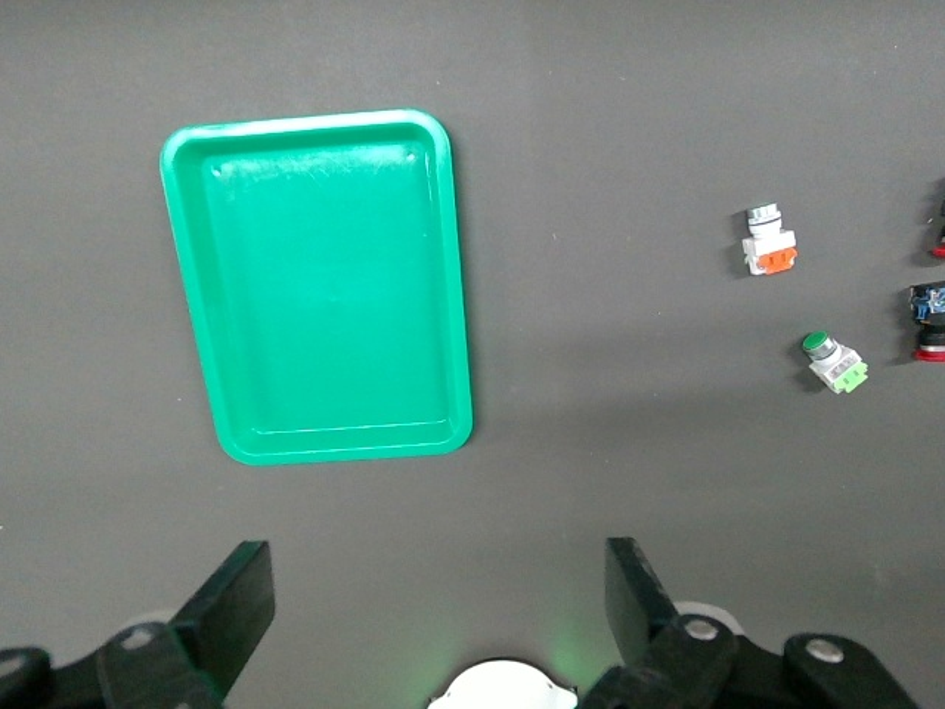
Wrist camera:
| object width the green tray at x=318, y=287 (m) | 0.267 |
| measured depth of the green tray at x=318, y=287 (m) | 0.570 |
